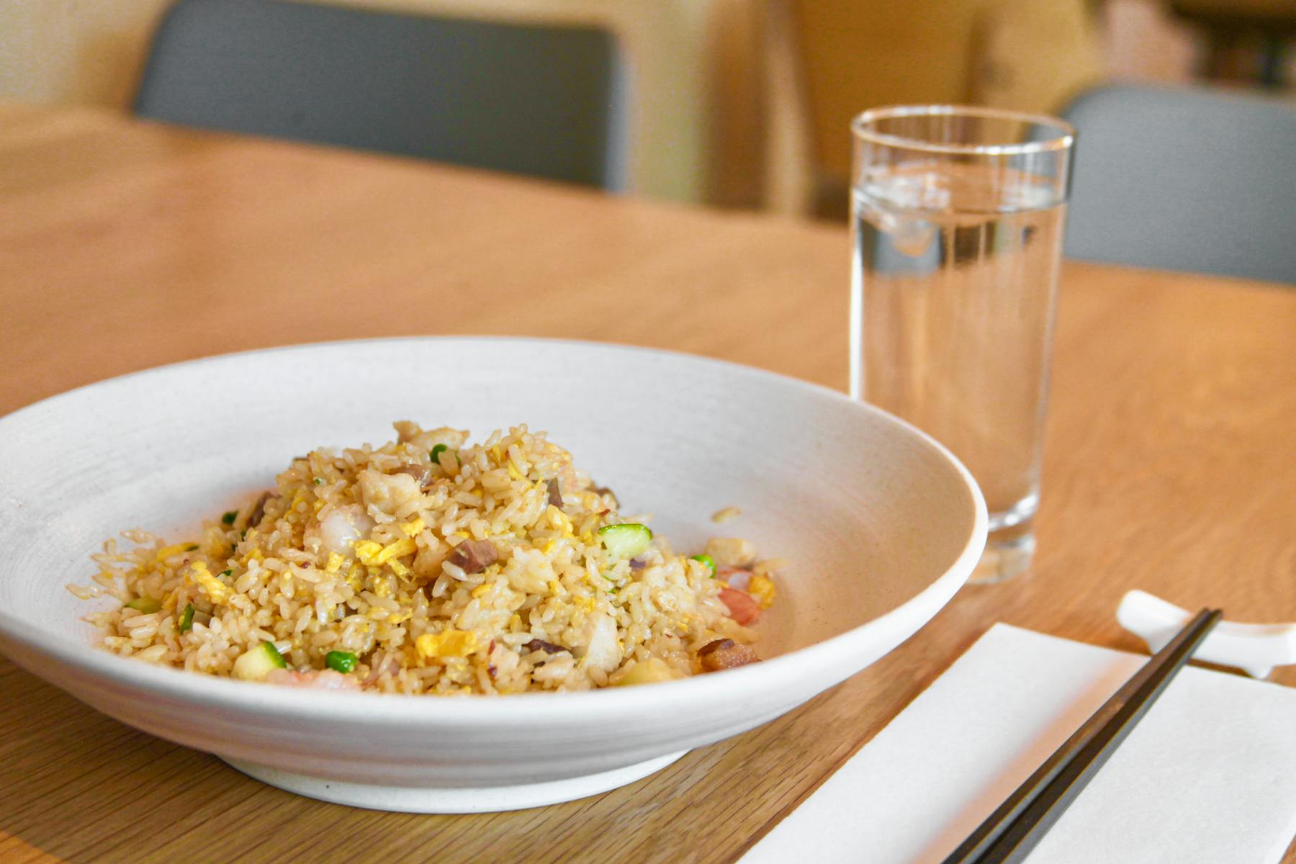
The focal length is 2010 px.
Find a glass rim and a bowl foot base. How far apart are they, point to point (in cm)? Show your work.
Glass rim: at (962, 149), depth ≈ 55.8 cm
Bowl foot base: at (453, 793), depth ≈ 44.9 cm
Offset in the image plane ≈ 20.5 cm
Depth offset = 55.8 - 44.9 = 10.9 cm
Total distance = √(offset in the image plane² + depth offset²) = √(20.5² + 10.9²) = 23.2 cm
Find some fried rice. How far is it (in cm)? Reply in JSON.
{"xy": [432, 577], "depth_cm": 48.1}
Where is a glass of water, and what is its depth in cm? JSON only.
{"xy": [963, 293], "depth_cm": 58.2}
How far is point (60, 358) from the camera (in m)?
0.72
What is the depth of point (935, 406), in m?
0.60
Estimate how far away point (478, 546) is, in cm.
47.4
